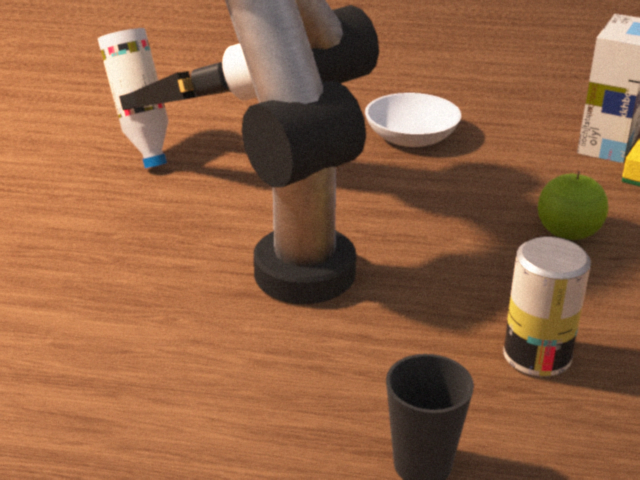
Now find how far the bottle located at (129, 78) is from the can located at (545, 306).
62.1 centimetres

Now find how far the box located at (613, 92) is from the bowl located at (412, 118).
28.5 centimetres

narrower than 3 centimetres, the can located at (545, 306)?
nope

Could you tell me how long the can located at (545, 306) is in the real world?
13.3 centimetres

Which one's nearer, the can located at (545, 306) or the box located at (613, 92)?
the can

